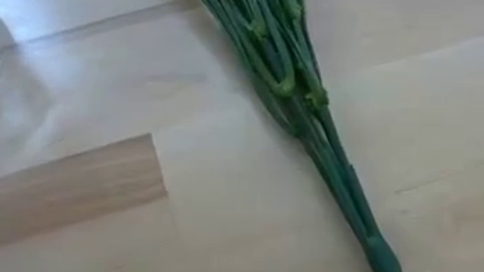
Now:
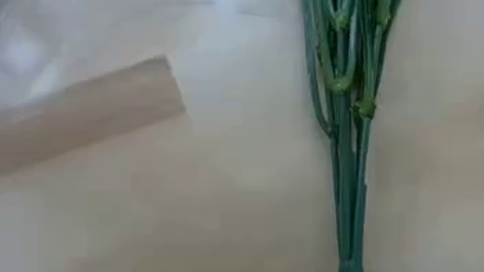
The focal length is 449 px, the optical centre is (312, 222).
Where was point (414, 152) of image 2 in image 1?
[414, 255]
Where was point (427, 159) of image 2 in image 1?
[429, 263]
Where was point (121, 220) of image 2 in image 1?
out of view
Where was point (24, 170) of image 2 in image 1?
out of view
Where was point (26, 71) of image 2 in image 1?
[4, 143]
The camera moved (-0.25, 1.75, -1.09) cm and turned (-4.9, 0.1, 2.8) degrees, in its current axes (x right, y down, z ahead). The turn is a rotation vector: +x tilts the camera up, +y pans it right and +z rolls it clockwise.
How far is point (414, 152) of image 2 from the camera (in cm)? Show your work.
Same point in image 1: (414, 255)
Lens distortion: small
Without the rotation = (414, 255) rotated by (4.9, -0.1, -2.8) degrees = (414, 212)
Shift in y = 212 - 152 = 60 px
Pixels from centre = 212 - 222 = -10 px
Depth = (focal length * move down - pixels from centre * move ahead) / shift = (449 * 1.75 - (-10) * (-1.09)) / 60 = (785.75 - 10.9) / 60 = 774.85 / 60 = 12.9 cm
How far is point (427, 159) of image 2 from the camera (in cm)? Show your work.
Same point in image 1: (429, 263)
Lens distortion: small
Without the rotation = (429, 263) rotated by (4.9, -0.1, -2.8) degrees = (429, 219)
Shift in y = 219 - 159 = 60 px
Pixels from centre = 219 - 222 = -3 px
Depth = (focal length * move down - pixels from centre * move ahead) / shift = (449 * 1.75 - (-3) * (-1.09)) / 60 = (785.75 - 3.27) / 60 = 782.48 / 60 = 13.0 cm
